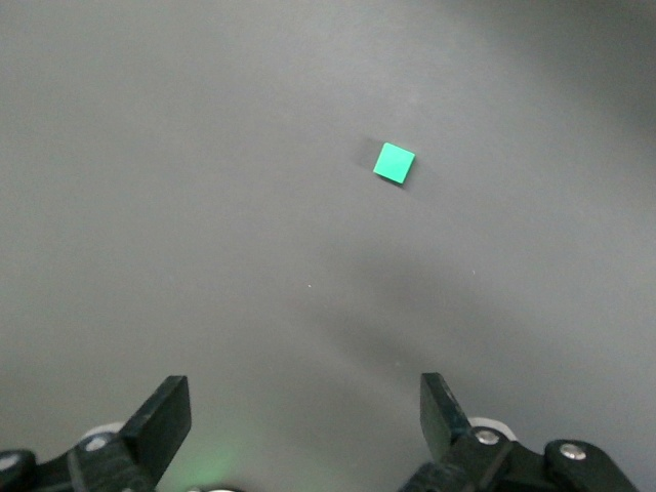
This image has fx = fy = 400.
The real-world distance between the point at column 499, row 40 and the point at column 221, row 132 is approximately 0.342 m.
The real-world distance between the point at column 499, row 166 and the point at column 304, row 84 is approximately 0.248 m.
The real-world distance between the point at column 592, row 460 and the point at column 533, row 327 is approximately 0.445 m.
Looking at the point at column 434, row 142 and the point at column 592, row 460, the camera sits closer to the point at column 592, row 460.
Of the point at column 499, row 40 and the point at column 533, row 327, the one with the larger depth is the point at column 533, row 327.
